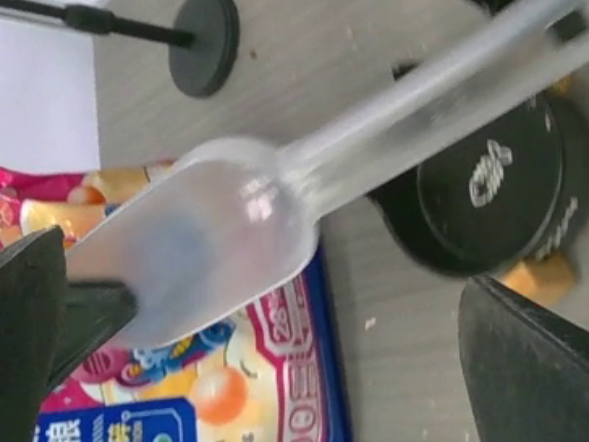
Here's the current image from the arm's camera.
From the camera's point of view, which is nearer: pixel (117, 326) or pixel (99, 94)? Tell me briefly. Pixel (117, 326) is in front.
I'm trying to figure out if pixel (86, 120) or pixel (104, 232) is closer to the camera. Which? Tell me briefly. Pixel (104, 232) is the nearer one.
What is the depth value of pixel (313, 344)? Tell me briefly. Roughly 0.503m from the viewpoint.
